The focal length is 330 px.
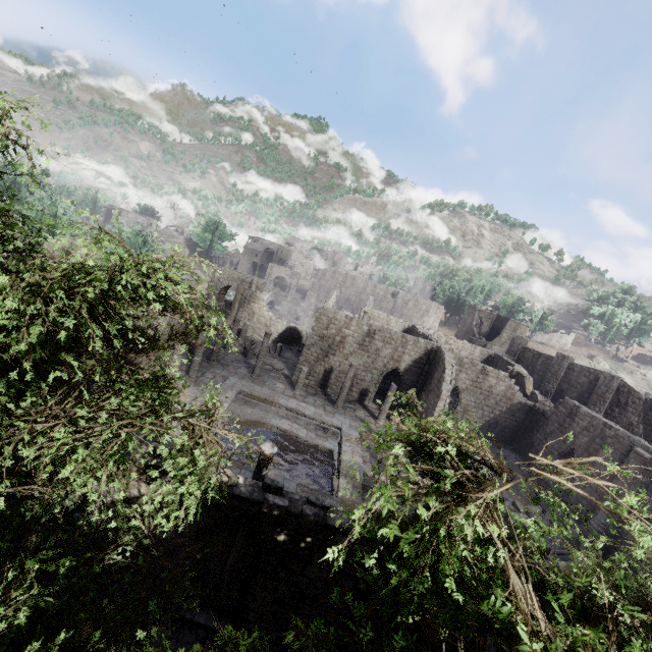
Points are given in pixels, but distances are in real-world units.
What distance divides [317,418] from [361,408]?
606 centimetres

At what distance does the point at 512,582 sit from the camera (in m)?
2.33

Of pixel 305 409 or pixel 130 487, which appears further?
pixel 305 409

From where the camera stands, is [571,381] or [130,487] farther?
[571,381]

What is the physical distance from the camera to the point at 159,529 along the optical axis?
707cm

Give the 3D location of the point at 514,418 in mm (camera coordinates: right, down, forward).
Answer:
(16141, 7875, 27844)

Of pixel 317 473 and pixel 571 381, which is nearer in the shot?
pixel 317 473

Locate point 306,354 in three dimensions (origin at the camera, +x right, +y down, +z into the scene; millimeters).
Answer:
(-1682, 2373, 27609)

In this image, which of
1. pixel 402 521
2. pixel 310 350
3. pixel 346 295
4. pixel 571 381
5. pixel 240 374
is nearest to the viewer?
pixel 402 521

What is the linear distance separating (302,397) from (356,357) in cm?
584

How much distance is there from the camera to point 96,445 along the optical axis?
447 centimetres

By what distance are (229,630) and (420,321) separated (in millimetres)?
74358

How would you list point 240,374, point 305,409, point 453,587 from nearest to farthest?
point 453,587, point 305,409, point 240,374

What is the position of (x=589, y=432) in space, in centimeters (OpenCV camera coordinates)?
(1744, 705, 2159)

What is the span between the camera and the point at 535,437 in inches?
1030

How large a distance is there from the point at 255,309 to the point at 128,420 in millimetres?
33080

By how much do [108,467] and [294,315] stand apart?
64909mm

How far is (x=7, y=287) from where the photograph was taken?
414cm

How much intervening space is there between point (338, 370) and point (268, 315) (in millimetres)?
13084

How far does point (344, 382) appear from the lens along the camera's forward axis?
2508cm

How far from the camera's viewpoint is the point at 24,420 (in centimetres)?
598

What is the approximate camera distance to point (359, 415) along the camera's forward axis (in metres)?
25.8

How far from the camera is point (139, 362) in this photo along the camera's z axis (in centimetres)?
1952
